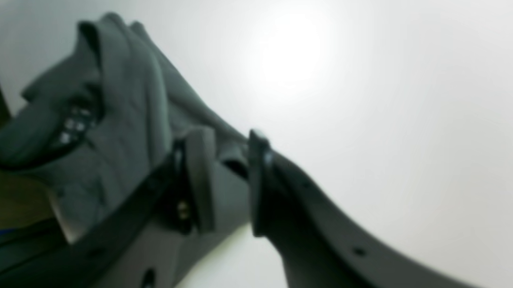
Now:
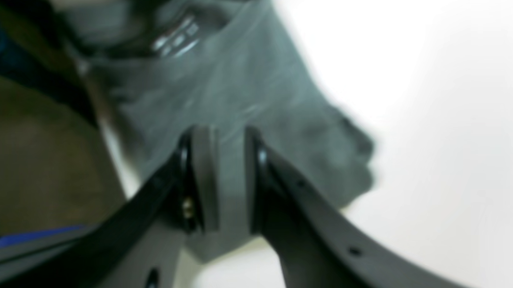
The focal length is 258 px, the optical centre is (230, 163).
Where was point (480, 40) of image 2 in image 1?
[348, 71]
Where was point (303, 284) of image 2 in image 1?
on the gripper
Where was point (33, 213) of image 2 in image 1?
out of view
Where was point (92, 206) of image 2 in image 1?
[36, 200]
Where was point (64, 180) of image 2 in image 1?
[1, 174]
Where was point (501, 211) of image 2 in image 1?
[358, 205]
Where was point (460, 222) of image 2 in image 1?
hidden
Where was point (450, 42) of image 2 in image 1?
[326, 72]
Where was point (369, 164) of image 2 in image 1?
hidden
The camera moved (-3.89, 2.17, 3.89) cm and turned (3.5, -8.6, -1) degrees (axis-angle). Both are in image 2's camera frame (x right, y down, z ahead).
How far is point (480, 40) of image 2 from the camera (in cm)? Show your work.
Match in image 1: (348, 71)
Lens distortion: small
Without the rotation = (348, 71) rotated by (-3.5, 8.6, 1) degrees = (397, 84)
Disparity in x = 397 - 480 = -83 px
Pixels from centre = 397 - 230 = 167 px
Depth = (focal length · move right - pixels from centre · move ahead) / disparity = (258 · (-3.89) - 167 · 3.89) / (-83) = (-1003.62 - 649.63) / (-83) = -1653.25 / (-83) = 19.9 cm
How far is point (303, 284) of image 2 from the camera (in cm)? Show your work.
Match in image 1: it moves with the camera, so can't triangulate
Estimated depth ≈ 7.2 cm
